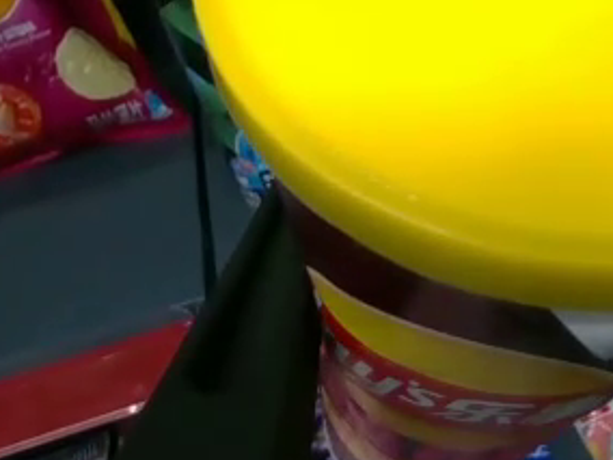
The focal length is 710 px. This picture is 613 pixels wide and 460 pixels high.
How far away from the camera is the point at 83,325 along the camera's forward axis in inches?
15.52

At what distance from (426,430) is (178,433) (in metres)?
0.046

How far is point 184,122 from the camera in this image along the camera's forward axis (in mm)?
513

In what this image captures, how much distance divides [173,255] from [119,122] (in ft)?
0.456

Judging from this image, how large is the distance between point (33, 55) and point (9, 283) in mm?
150

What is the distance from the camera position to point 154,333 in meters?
0.378

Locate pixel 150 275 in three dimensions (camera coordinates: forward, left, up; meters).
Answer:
(0.410, 0.084, -0.026)

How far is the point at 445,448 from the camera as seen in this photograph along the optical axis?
12.2 cm

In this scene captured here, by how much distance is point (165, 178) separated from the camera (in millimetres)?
480

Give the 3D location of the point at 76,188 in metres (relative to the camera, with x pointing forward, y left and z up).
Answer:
(0.497, 0.149, 0.027)

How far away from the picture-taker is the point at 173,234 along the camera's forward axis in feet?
1.421

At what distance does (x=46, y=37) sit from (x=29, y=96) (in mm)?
40

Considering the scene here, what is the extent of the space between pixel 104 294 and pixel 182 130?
15.0 centimetres

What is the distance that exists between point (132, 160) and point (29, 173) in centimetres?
8.0

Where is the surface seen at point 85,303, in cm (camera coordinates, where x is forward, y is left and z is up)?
(40.8, 11.7, -4.0)

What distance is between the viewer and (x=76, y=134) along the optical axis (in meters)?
0.515

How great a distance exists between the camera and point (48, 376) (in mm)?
382

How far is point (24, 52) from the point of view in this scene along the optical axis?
1.581 feet
